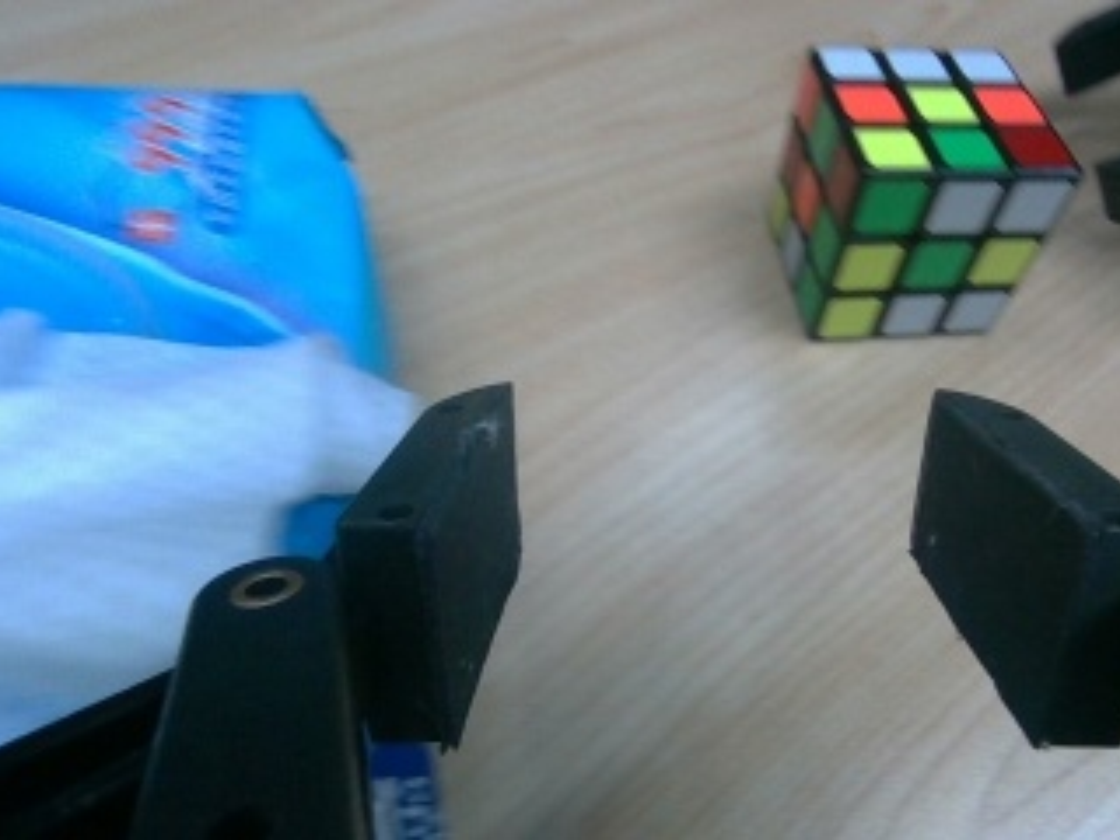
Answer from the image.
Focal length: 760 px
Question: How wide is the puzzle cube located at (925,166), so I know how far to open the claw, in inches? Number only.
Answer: 3.0

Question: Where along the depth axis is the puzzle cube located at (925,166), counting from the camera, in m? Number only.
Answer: 0.174

